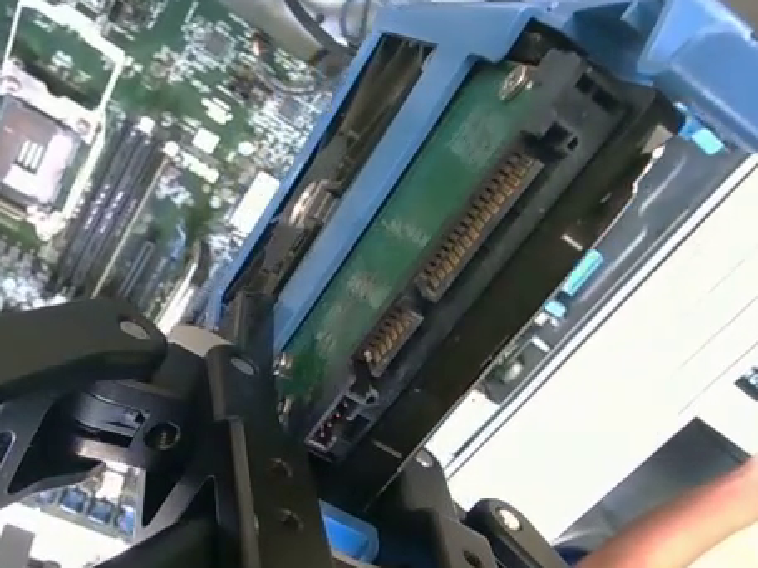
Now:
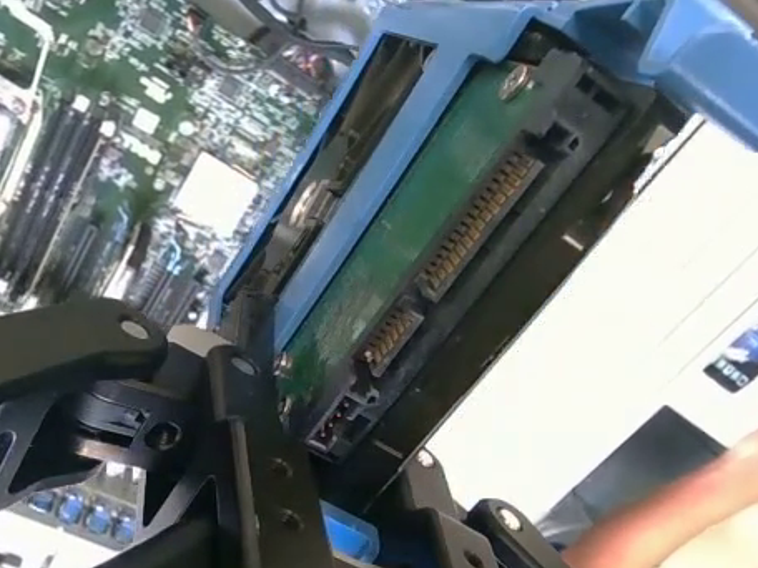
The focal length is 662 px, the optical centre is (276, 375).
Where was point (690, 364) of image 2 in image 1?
[721, 377]
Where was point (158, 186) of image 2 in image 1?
[215, 204]
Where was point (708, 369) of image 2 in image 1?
[739, 381]
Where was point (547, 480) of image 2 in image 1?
[579, 489]
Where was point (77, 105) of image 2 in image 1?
[140, 126]
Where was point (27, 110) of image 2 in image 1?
[91, 130]
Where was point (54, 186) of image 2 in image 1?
[112, 204]
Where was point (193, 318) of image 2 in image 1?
hidden
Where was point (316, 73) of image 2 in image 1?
hidden
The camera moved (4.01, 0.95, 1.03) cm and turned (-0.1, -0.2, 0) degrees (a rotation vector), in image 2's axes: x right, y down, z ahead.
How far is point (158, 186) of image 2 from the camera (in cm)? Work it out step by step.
Match in image 1: (215, 204)
Lens distortion: small
With the camera's turn undone = (215, 204) rotated by (0.1, 0.2, 0) degrees = (217, 203)
Disparity in x = 217 − 158 = 59 px
Pixels from centre = 217 − 276 = -59 px
Depth = (focal length × move right − pixels from centre × move ahead) ÷ disparity = (662 × 4.01 − (-59) × 1.03) ÷ 59 = (2654.62 − (-60.77)) ÷ 59 = 2715.39 ÷ 59 = 46.0 cm
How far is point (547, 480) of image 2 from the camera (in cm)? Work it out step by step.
Match in image 1: (579, 489)
Lens distortion: small
With the camera's turn undone = (579, 489) rotated by (0.1, 0.2, 0) degrees = (582, 488)
Disparity in x = 582 − 547 = 35 px
Pixels from centre = 582 − 276 = 306 px
Depth = (focal length × move right − pixels from centre × move ahead) ÷ disparity = (662 × 4.01 − 306 × 1.03) ÷ 35 = (2654.62 − 315.18) ÷ 35 = 2339.44 ÷ 35 = 66.8 cm
